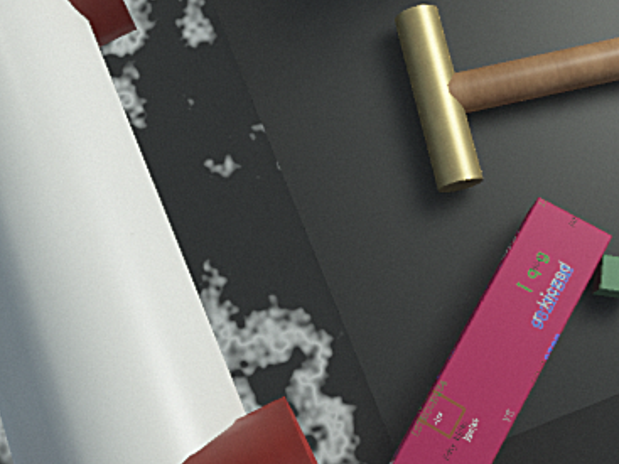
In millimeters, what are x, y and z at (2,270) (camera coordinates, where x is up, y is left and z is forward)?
(-11, 83, 294)

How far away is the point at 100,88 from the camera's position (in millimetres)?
331

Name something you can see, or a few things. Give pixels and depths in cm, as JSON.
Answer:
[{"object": "hammer", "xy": [549, 75], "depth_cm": 65.2}, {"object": "box", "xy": [495, 363], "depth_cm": 60.7}]

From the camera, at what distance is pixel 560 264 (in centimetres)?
61.6

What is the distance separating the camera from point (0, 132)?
309mm

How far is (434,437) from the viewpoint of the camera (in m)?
0.600

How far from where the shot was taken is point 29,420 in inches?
10.99

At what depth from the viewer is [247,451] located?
263 mm

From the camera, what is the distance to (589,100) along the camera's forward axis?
0.674m

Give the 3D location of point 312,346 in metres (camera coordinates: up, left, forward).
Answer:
(-0.067, -0.002, 0.650)

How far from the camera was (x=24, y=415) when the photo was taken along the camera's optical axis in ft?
0.920

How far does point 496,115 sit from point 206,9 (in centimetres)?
19.3
